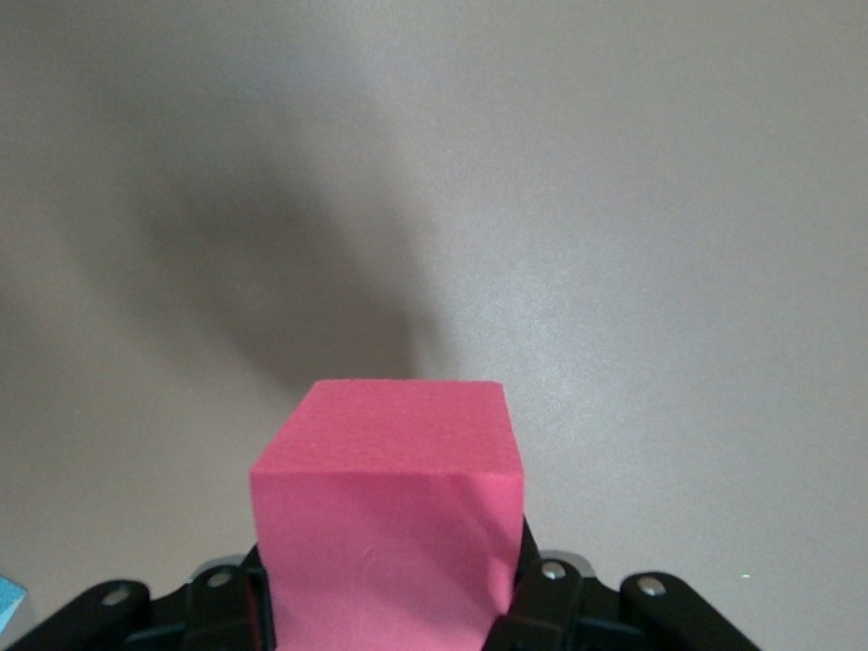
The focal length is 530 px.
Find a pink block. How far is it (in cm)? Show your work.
Location: (387, 488)
Opposite edges: (255, 515), (521, 515)
Size in pixels = 521 - 255 = 266 px
Physical size ≈ 5.7 cm
Depth = focal length × physical size / size in pixels = 530 × 5.7 / 266 = 11.4 cm
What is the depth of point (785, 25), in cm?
23.5
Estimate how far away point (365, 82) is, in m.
0.23
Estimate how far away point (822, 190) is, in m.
0.25
